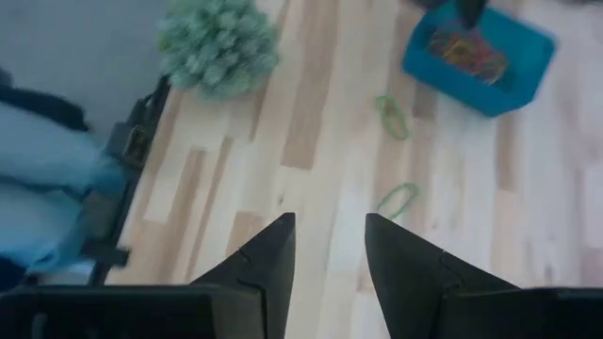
<question>tool tip to the green spiky ball, distance please
Options: 150mm | 302mm | 75mm | 37mm</question>
<answer>302mm</answer>
